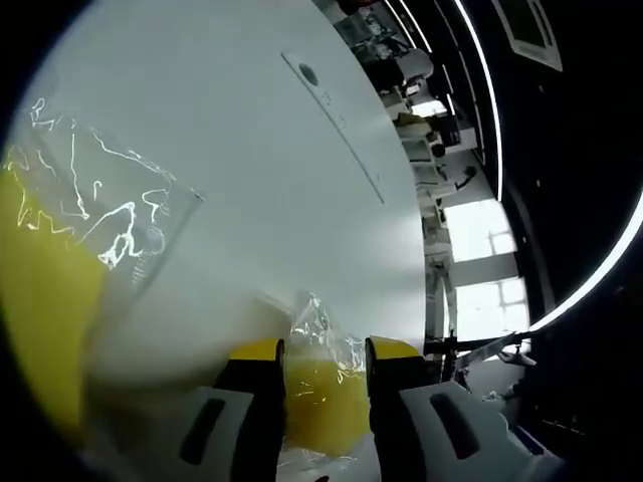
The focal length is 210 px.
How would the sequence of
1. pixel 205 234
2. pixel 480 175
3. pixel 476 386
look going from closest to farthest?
pixel 205 234 < pixel 476 386 < pixel 480 175

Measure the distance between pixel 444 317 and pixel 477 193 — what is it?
4.562 m

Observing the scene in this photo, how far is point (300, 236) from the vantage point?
161 mm

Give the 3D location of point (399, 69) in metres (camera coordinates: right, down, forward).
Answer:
(0.826, -1.924, 1.704)

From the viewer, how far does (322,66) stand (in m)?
0.268

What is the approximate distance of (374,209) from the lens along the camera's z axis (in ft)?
1.036

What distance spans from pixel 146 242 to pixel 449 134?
3817mm

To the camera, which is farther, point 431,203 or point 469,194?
point 469,194

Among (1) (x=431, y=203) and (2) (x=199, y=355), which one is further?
(1) (x=431, y=203)

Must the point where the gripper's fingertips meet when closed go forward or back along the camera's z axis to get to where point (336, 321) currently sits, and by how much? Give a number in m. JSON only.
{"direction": "forward", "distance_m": 0.055}

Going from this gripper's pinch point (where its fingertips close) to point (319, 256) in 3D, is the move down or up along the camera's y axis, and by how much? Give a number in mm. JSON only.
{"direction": "up", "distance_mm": 38}

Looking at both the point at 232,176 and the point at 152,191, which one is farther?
the point at 232,176

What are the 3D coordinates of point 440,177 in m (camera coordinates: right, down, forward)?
(1.778, -0.989, 2.852)

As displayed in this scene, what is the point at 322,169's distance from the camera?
205mm

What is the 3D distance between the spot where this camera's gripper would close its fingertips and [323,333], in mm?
43

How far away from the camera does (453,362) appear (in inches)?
21.54

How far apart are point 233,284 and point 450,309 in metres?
4.792

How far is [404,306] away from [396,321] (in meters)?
0.068

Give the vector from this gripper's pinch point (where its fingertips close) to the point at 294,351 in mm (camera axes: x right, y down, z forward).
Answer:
(-18, 24, 4)

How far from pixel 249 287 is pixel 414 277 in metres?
0.490

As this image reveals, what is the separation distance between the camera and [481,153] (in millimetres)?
4707

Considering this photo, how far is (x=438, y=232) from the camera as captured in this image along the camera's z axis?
4171 mm

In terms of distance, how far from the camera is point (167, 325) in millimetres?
69

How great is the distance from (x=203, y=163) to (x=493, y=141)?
618.3cm

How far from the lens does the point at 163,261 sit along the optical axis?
74 mm

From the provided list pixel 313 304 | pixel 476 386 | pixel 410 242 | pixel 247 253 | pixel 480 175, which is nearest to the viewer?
pixel 247 253

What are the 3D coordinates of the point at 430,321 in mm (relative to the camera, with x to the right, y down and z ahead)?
(1074, 828, 1883)
